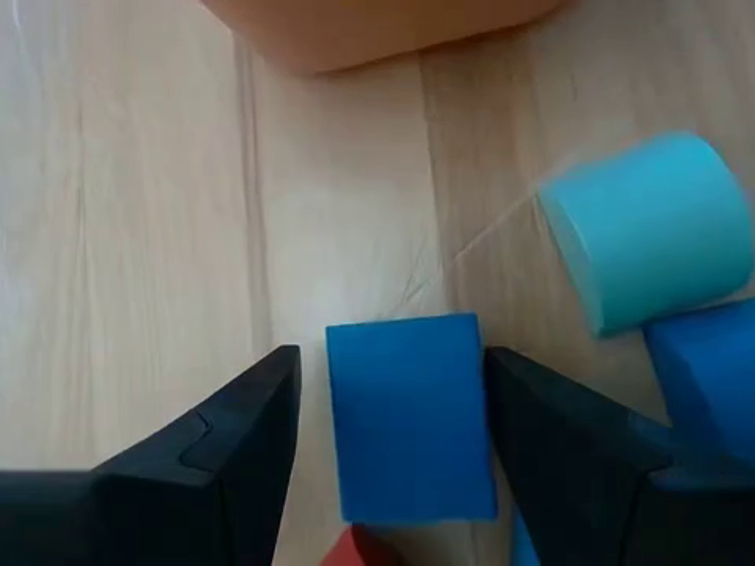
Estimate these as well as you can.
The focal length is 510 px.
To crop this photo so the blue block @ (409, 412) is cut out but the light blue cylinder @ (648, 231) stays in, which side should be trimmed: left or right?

left

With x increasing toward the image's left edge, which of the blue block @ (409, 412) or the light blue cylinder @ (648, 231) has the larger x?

the blue block

